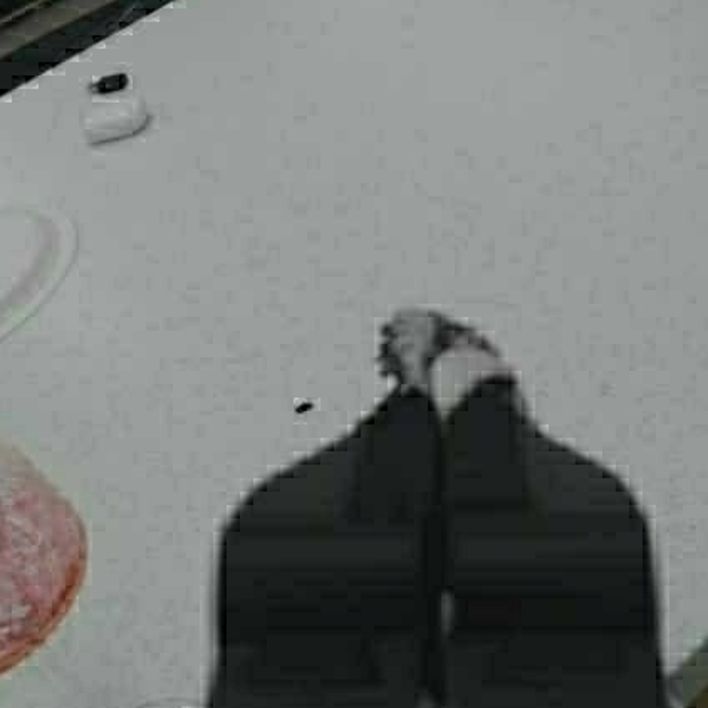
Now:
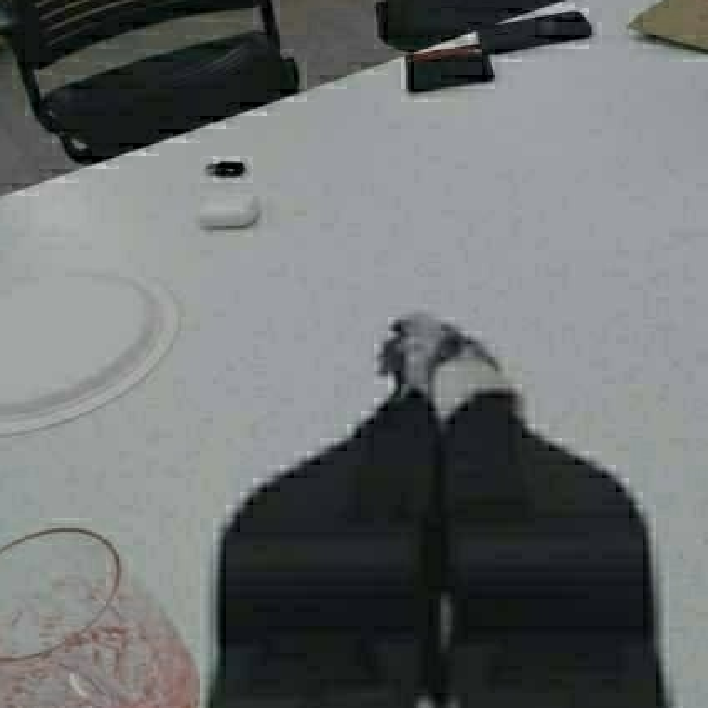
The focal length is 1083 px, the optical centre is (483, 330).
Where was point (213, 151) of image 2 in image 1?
[90, 72]
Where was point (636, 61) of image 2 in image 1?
out of view
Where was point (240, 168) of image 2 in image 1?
[123, 80]
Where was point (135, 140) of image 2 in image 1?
hidden
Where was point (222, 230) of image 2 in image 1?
[113, 142]
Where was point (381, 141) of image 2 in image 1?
[268, 24]
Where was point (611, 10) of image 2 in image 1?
out of view
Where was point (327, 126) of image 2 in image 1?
[211, 23]
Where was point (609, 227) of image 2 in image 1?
[520, 46]
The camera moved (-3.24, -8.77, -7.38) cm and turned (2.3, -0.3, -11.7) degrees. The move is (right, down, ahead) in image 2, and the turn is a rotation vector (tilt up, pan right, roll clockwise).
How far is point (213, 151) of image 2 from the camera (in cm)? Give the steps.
Match in image 1: (90, 72)
Lens distortion: small
Without the rotation = (90, 72) rotated by (-2.3, 0.3, 11.7) degrees = (156, 45)
Parallax in y = 45 - 151 = -106 px
Pixels from centre = 45 - 330 = -285 px
Depth = (focal length * move down - pixels from centre * move ahead) / parallax = (1083 * (-8.77) - (-285) * (-7.38)) / (-106) = (-9497.91 - 2103.3) / (-106) = -11601.21 / (-106) = 109.4 cm
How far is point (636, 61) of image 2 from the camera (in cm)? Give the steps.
Match in image 1: out of view, so can't triangulate
Depth ≈ 115.5 cm
